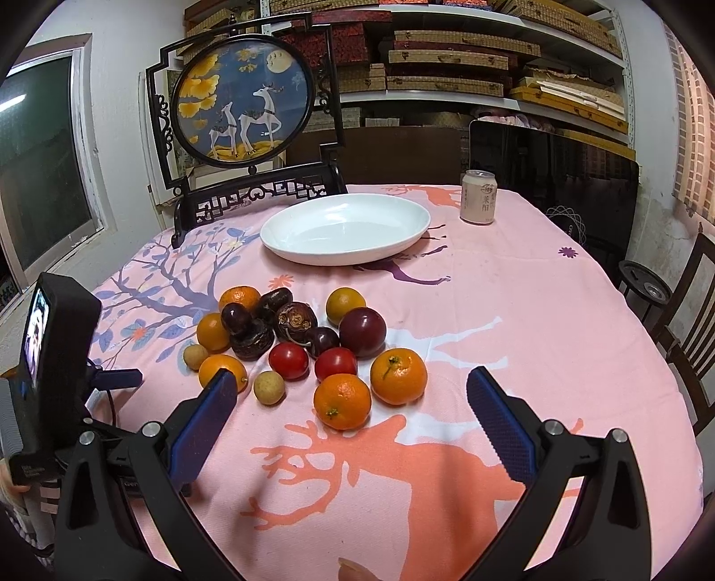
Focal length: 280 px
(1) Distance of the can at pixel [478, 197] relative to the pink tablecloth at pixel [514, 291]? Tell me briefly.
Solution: Around 216 mm.
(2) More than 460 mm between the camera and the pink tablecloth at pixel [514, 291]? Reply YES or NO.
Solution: NO
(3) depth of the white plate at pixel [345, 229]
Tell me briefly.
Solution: Somewhere near 445 mm.
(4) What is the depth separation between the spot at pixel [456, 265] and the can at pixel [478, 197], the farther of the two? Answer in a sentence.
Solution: The can at pixel [478, 197] sits 84 mm further back.
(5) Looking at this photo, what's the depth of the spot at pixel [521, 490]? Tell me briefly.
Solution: Estimated at 114 mm.
